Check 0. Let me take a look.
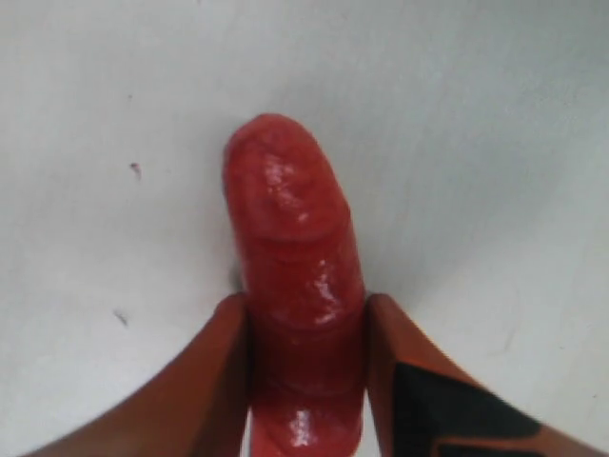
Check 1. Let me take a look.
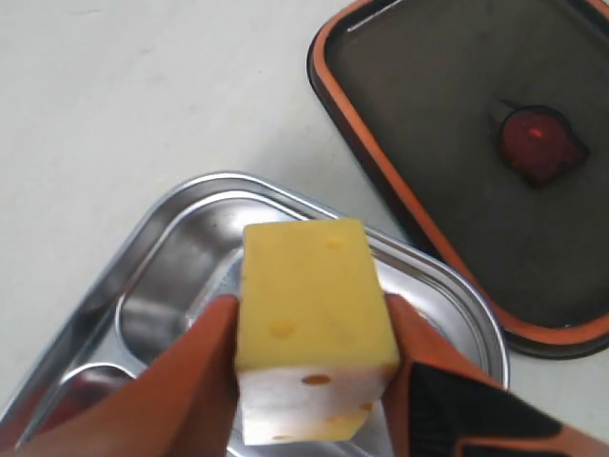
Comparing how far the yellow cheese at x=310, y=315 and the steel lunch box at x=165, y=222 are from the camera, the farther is the steel lunch box.
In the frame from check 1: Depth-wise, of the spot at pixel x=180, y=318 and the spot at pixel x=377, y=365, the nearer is the spot at pixel x=377, y=365.
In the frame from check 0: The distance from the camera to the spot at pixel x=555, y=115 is 12 cm.
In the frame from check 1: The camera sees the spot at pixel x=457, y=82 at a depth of 25 cm.
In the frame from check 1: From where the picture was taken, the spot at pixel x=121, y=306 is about 19 cm away.
